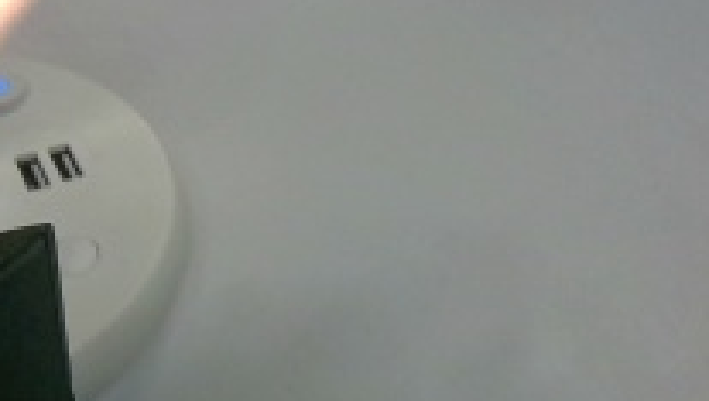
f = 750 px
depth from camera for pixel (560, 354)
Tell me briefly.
The estimated depth of pixel (560, 354) from the camera is 0.220 m.
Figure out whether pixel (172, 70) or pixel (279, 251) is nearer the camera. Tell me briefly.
The nearer to the camera, of pixel (279, 251) and pixel (172, 70), is pixel (279, 251).
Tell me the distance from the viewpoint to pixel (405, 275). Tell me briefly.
From the lens, pixel (405, 275) is about 0.230 m away.
